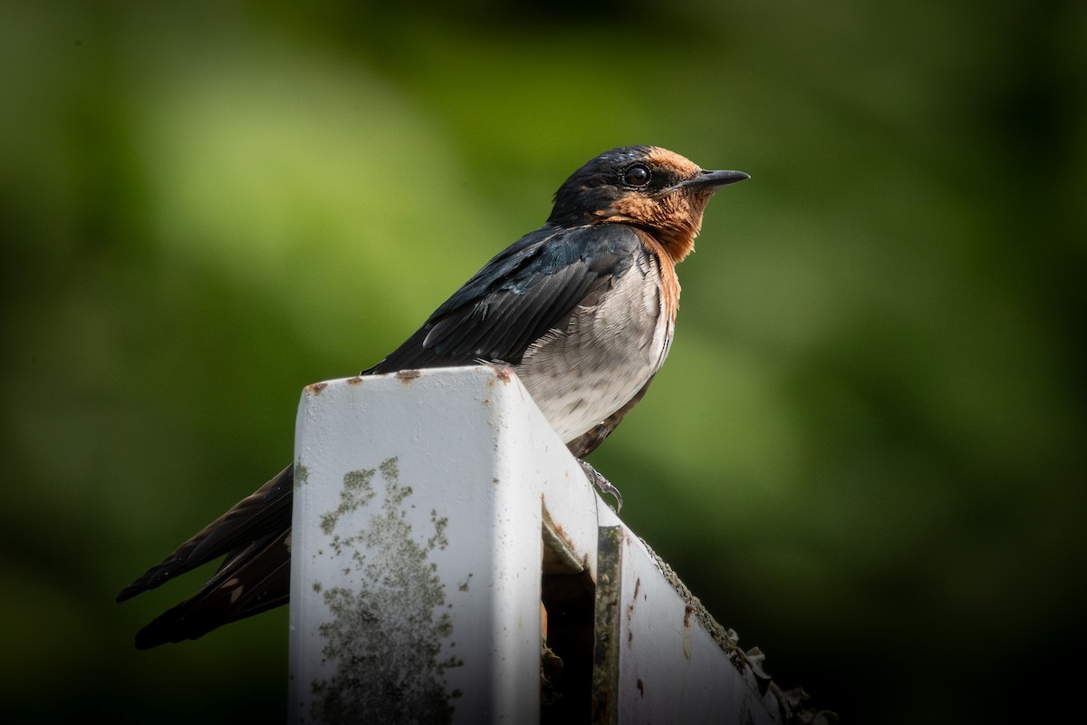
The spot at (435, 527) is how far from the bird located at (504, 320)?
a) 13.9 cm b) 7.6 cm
a)

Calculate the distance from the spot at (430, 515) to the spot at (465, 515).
0.4 cm

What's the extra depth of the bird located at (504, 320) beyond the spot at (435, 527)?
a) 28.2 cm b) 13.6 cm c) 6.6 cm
b)

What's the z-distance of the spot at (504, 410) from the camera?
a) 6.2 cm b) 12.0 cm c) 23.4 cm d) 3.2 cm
c)

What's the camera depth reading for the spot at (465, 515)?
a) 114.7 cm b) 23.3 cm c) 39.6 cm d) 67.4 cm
b)

